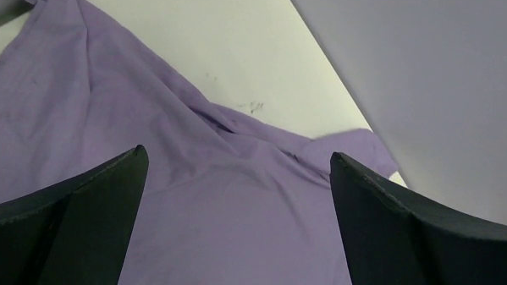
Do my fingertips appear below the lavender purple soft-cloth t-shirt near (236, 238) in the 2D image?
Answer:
no
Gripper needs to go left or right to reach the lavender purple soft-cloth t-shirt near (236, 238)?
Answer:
left
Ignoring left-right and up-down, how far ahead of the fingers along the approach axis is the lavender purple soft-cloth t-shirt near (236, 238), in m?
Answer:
0.075m
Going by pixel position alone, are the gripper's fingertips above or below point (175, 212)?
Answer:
above
